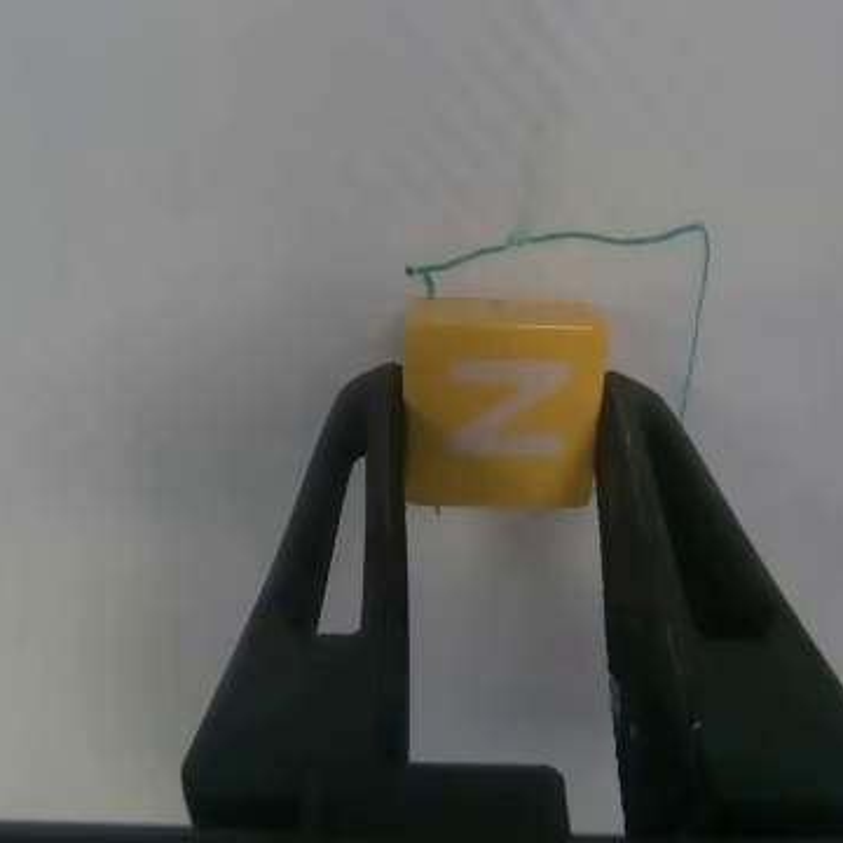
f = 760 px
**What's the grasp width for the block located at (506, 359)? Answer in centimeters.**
That'd be about 2.9 centimeters.

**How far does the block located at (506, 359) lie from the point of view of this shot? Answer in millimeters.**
111 millimeters, roughly.

